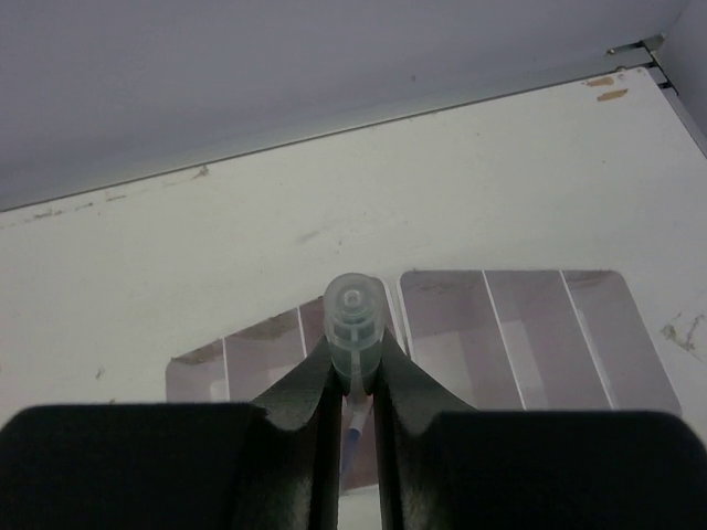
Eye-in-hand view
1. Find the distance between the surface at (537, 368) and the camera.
About 0.31 metres.
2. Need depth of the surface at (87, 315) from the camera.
About 0.37 metres.
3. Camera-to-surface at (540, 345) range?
About 0.30 metres.
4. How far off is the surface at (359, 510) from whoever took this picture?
About 0.29 metres.
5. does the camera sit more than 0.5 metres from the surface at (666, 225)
No.
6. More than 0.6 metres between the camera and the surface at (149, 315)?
No.
